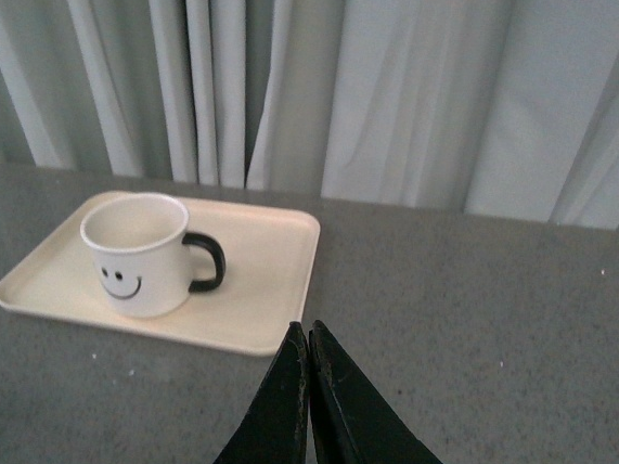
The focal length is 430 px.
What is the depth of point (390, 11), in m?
0.434
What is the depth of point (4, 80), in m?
0.631
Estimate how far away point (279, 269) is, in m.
0.473
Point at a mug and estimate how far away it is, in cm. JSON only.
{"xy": [147, 257], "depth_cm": 36.7}
